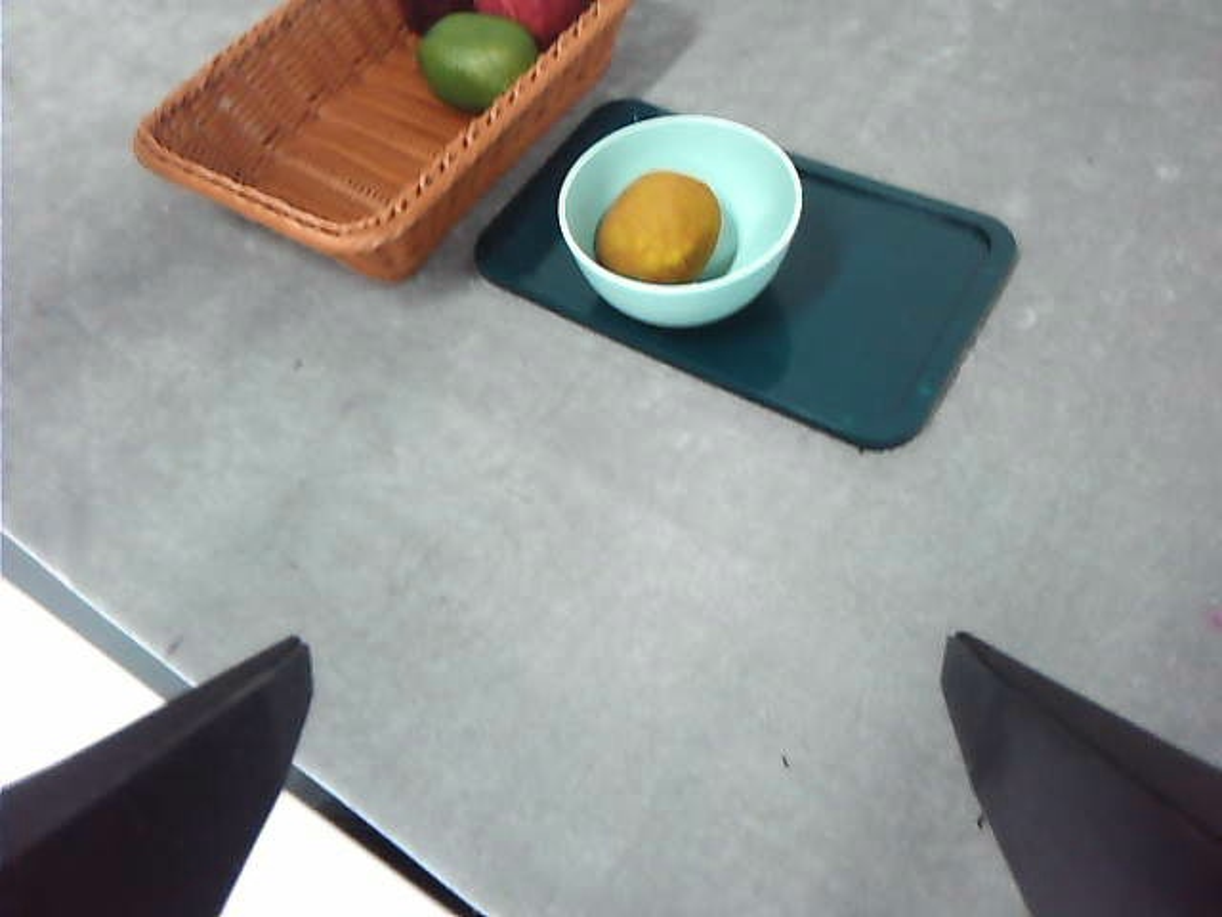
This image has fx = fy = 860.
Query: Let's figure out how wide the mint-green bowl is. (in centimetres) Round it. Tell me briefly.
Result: The breadth of the mint-green bowl is about 12 centimetres.
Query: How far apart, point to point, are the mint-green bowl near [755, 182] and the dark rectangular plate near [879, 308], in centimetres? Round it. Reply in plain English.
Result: Straight-line distance, the mint-green bowl to the dark rectangular plate: 9 centimetres.
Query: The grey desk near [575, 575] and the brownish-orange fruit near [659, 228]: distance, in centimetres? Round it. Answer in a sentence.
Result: The brownish-orange fruit lies at a distance from the grey desk of about 18 centimetres.
